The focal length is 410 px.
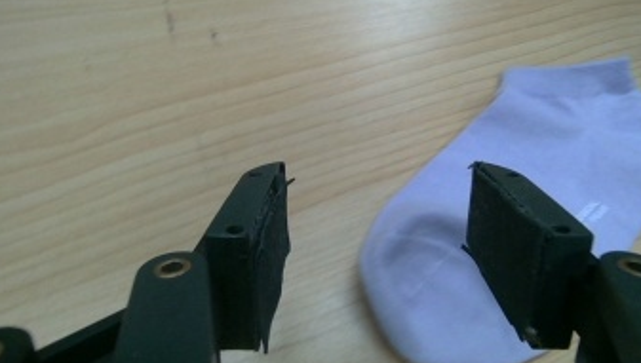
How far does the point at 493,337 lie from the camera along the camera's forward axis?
0.141m

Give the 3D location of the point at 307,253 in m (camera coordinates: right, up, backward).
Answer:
(-0.005, -0.027, -0.158)

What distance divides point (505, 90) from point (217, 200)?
144 millimetres

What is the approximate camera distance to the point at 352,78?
0.208 metres

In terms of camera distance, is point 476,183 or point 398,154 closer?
point 476,183

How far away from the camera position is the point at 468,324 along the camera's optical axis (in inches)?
5.59

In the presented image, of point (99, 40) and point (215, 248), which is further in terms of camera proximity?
point (99, 40)

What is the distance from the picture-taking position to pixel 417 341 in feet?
0.448

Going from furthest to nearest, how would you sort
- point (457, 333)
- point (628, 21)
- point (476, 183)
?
point (628, 21) → point (457, 333) → point (476, 183)

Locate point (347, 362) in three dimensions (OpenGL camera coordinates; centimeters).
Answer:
(0.9, -6.0, -13.8)

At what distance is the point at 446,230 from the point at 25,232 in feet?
0.519

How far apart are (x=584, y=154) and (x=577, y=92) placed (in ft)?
0.128

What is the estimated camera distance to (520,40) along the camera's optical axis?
0.230 m

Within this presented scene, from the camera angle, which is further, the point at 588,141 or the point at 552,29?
the point at 552,29

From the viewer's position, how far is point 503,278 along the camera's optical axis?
85 mm

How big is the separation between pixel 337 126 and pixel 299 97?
25 millimetres

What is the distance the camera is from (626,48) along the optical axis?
0.755ft

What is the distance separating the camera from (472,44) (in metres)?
0.226

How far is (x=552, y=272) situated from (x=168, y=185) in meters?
0.146

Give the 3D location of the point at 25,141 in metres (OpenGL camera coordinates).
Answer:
(-0.127, 0.017, -0.181)

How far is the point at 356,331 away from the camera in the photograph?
14.4 cm

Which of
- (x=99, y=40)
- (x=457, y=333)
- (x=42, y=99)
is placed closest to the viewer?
(x=457, y=333)

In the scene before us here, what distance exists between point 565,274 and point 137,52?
21.4 cm
